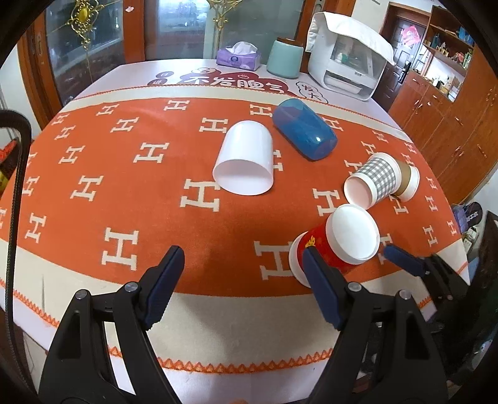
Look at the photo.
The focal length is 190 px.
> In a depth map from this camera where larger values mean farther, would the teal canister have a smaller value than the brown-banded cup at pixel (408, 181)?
No.
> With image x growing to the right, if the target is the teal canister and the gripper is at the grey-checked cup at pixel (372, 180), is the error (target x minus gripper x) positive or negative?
Negative.
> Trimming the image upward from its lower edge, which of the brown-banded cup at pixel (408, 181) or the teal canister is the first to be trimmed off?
The brown-banded cup.
